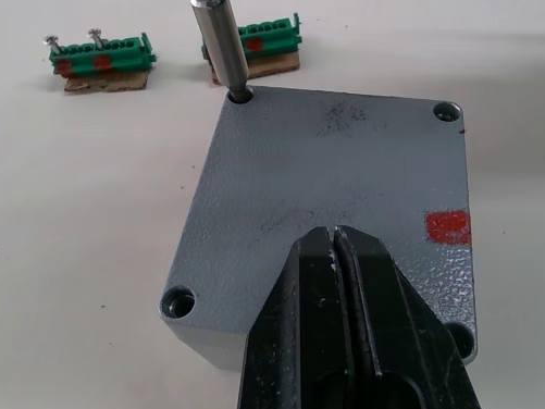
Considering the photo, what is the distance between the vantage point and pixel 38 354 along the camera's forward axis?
0.150 meters

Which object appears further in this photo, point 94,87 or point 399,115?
point 94,87

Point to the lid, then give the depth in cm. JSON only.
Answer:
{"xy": [339, 202], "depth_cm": 11.1}

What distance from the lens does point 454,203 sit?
0.354ft

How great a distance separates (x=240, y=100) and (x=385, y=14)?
140mm

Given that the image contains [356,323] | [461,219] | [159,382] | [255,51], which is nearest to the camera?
[356,323]

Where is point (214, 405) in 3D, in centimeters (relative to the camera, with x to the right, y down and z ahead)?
(-1.8, 6.4, 13.7)

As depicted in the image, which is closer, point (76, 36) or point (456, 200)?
point (456, 200)

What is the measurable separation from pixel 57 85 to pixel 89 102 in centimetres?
2.4

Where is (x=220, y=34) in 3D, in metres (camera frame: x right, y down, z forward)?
(-0.013, -0.044, 0.111)

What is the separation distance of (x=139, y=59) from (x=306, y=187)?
0.137 meters

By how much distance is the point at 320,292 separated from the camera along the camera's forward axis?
71mm

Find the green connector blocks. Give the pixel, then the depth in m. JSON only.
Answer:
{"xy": [101, 54], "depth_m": 0.207}

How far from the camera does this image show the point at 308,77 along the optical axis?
20.9 cm

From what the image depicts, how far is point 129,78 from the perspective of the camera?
0.704ft

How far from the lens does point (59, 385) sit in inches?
5.67

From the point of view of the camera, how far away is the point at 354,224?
0.107m

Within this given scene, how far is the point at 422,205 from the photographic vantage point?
10.8cm

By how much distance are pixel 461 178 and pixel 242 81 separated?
6.7 centimetres
